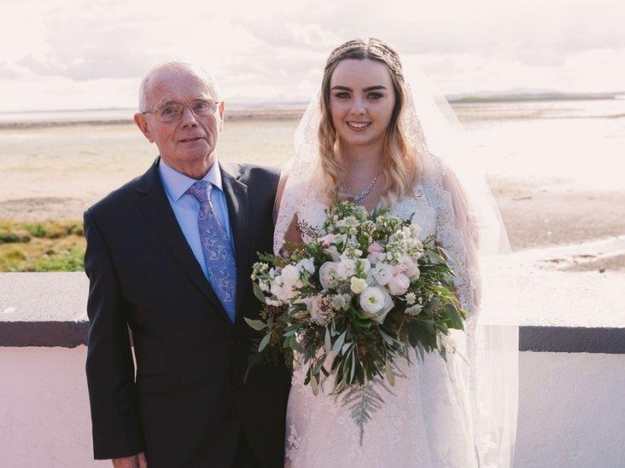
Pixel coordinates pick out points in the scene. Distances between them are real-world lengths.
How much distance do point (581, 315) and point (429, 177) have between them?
97cm

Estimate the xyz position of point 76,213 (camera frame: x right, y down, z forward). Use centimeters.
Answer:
(-725, -63, 2226)

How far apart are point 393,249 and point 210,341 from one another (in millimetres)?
810

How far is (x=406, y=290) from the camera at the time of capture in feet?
7.69

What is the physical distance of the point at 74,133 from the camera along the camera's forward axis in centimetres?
6596

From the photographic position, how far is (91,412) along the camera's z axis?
2685mm

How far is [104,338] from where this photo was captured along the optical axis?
2.63 meters

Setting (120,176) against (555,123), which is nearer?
(120,176)

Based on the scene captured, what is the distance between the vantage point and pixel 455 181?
9.61 feet

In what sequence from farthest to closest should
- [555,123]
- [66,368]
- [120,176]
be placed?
[555,123] → [120,176] → [66,368]

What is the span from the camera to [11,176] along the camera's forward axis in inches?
1359

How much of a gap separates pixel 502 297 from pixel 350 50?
117 centimetres

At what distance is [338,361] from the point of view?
2409 mm

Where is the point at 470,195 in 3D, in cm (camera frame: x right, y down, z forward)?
(63, -15, 293)

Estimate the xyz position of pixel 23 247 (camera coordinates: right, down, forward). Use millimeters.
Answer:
(-5303, 251, 13266)

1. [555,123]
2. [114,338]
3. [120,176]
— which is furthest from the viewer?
[555,123]

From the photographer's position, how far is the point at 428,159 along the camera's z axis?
9.57 ft

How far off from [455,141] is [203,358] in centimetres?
133

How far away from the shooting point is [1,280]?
3872 millimetres

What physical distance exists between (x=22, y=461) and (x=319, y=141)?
2064mm

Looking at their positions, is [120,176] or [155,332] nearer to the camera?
[155,332]

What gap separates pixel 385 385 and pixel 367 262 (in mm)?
597

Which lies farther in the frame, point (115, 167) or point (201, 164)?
point (115, 167)
